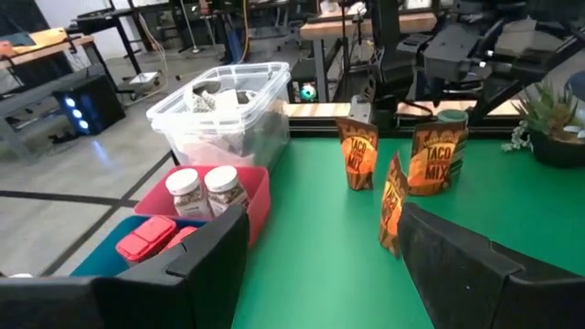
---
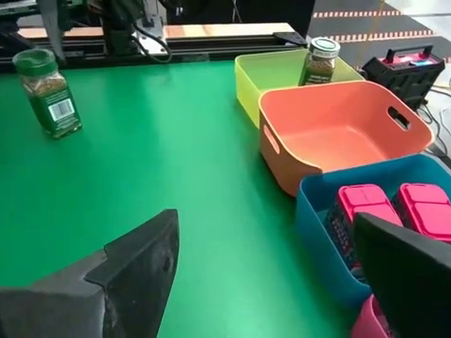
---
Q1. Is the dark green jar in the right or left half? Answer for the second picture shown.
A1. left

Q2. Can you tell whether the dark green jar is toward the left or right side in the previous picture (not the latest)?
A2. right

